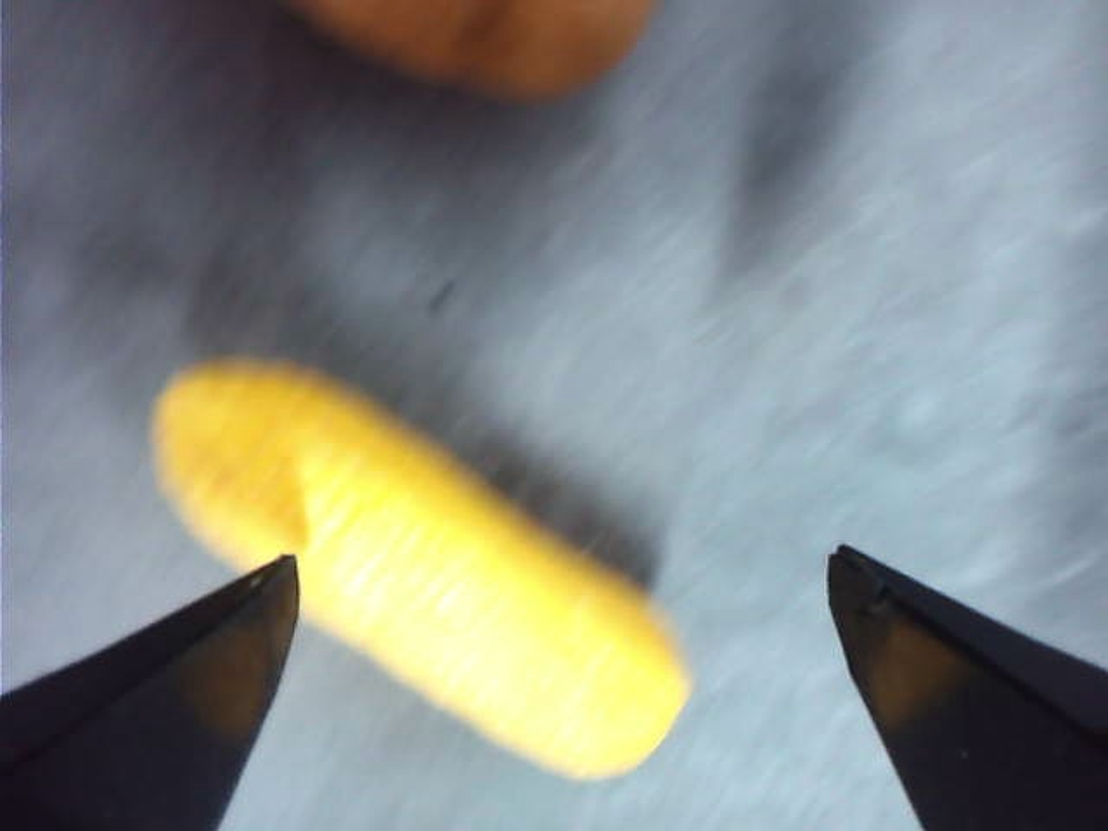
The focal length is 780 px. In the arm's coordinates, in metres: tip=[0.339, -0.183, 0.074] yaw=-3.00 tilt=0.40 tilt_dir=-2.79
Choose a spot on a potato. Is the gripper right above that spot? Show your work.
Potato: pixel (475, 30)
Spot straight below the gripper: (498, 498)
Offset right in the picture ≈ -0.007 m
Offset up in the picture ≈ 0.088 m
Picture right, in the arm's axes = (cos(yaw), sin(yaw)) = (cos(-3.00), sin(-3.00)) = (-0.990, -0.141)
Picture up, in the arm's axes = (-sin(yaw), cos(yaw)) = (0.141, -0.990)
Move = offset right × picture right + offset up × picture up = -0.007 × (-0.990, -0.141) + 0.088 × (0.141, -0.990) = (0.019, -0.086) m
Goal = tip + move = (0.339, -0.183) + (0.019, -0.086) = (0.358, -0.269) m
Length of the move = √(0.019² + (-0.086)²) = 0.088 m
Lined up (within 0.02 m)? 0.088 ≥ 0.02, so no
